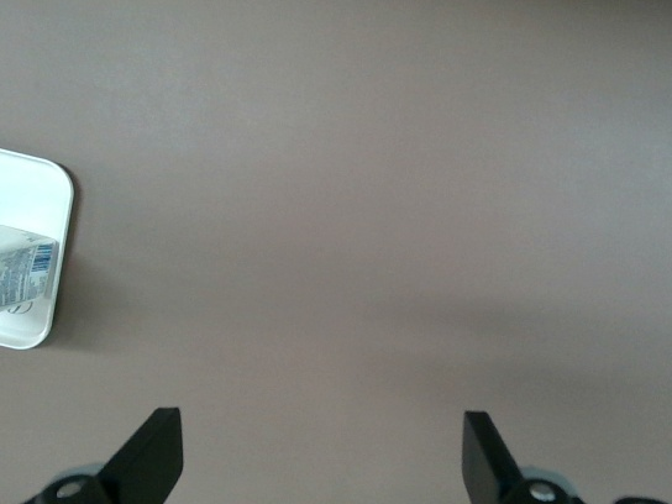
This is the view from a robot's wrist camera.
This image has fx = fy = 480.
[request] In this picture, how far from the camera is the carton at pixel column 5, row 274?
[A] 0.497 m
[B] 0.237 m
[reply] [A]
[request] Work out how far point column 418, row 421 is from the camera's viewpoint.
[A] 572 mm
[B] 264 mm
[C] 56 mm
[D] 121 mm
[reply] [A]
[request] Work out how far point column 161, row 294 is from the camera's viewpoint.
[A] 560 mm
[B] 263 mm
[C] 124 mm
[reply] [A]
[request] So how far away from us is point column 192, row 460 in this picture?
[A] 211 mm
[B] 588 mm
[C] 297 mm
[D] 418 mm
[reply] [B]
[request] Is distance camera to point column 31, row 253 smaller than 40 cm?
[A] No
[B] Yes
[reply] [A]
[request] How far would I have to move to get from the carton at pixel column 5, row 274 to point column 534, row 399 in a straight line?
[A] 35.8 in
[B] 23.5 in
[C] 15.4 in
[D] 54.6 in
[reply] [B]
